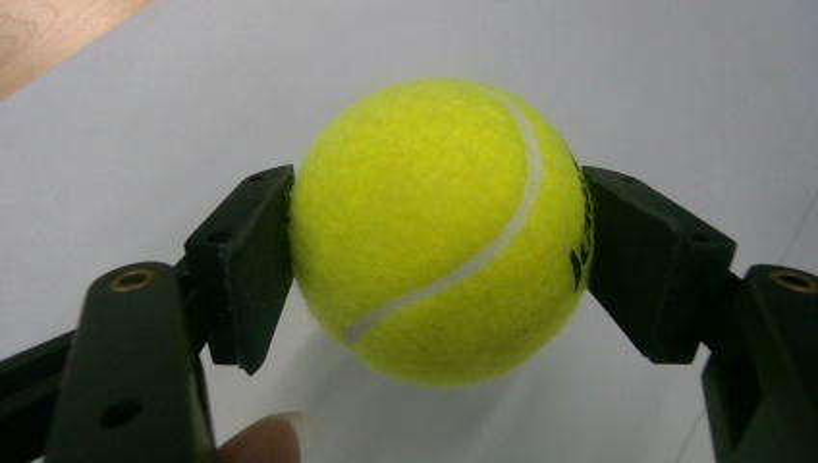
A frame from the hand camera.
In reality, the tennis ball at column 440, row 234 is 67 millimetres wide.
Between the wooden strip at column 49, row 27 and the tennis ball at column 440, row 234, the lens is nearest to the tennis ball.
